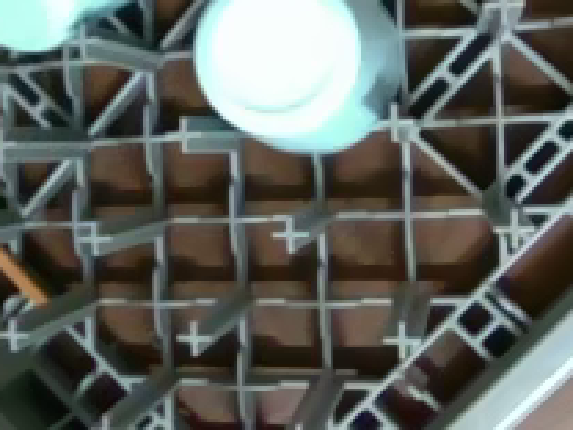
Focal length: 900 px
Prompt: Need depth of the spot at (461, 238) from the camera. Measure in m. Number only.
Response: 0.399

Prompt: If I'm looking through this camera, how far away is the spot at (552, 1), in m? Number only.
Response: 0.386

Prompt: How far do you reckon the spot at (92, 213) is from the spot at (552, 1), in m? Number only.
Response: 0.225

